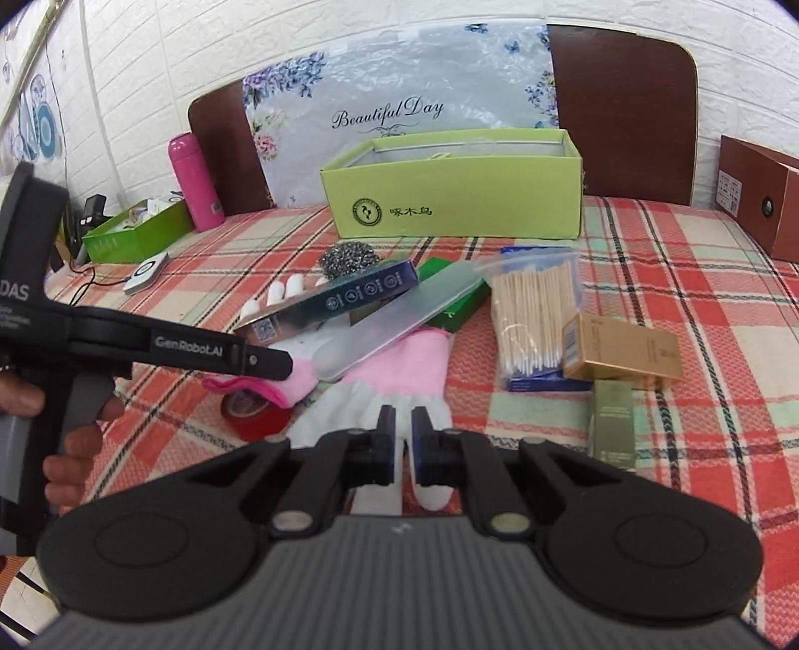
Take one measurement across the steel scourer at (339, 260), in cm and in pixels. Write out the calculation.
True size: about 5.1 cm
Opposite edges: (320, 267), (373, 249)
Size in pixels = sqrt((373 - 320)^2 + (267 - 249)^2) = 56 px
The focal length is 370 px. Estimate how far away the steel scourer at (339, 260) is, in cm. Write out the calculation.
Depth = focal length * true size / size in pixels = 370 * 5.1 / 56 = 33.7 cm
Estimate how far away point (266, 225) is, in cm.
54.6
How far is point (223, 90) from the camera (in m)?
0.518
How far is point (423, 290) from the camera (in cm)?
27.1
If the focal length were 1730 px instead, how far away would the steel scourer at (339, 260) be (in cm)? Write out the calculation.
Depth = focal length * true size / size in pixels = 1730 * 5.1 / 56 = 157.6 cm
